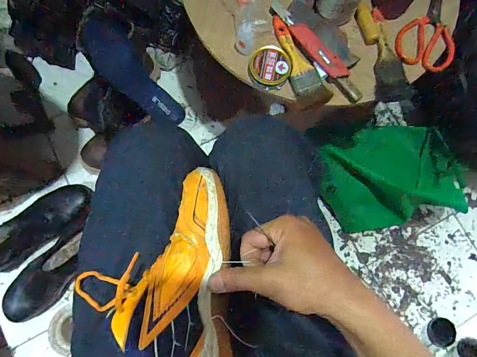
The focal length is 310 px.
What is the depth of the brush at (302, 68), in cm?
53.7
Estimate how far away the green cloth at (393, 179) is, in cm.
80.0
